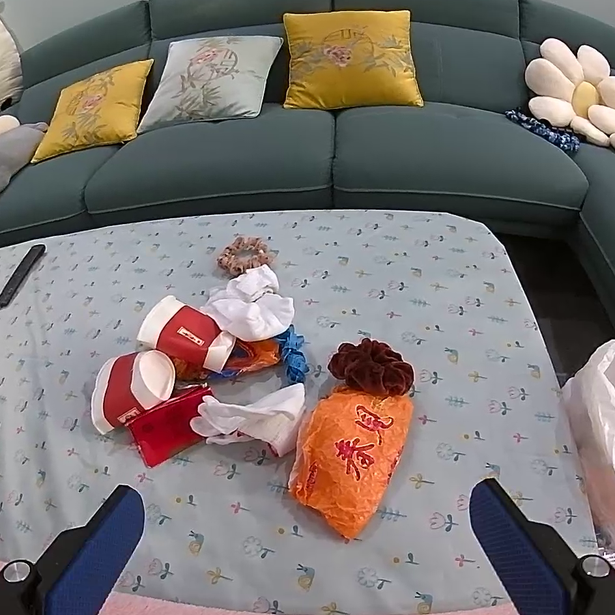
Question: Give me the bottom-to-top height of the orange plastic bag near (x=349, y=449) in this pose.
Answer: 35 millimeters.

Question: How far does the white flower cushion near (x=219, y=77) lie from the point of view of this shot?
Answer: 981 millimeters.

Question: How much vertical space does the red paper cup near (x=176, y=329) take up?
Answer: 82 millimeters.

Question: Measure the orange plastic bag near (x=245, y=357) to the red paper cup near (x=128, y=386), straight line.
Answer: 128 millimeters.

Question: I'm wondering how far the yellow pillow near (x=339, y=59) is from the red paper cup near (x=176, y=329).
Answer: 1109 millimeters.

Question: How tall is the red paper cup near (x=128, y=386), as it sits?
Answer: 69 millimeters.

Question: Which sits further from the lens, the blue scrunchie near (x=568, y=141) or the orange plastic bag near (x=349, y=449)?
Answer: The blue scrunchie.

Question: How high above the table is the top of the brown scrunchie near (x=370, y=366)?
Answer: 44 millimeters.

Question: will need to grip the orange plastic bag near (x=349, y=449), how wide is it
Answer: 84 millimeters.

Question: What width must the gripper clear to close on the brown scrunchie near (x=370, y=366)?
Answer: 78 millimeters.

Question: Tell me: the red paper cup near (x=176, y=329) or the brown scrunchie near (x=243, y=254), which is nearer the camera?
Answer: The red paper cup.

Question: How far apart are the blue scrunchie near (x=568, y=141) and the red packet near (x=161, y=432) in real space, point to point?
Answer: 1303 millimeters.

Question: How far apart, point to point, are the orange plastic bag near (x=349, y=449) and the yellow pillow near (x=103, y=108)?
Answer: 1397 millimeters.

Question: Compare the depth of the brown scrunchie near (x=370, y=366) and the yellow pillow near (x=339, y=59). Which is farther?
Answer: The yellow pillow.

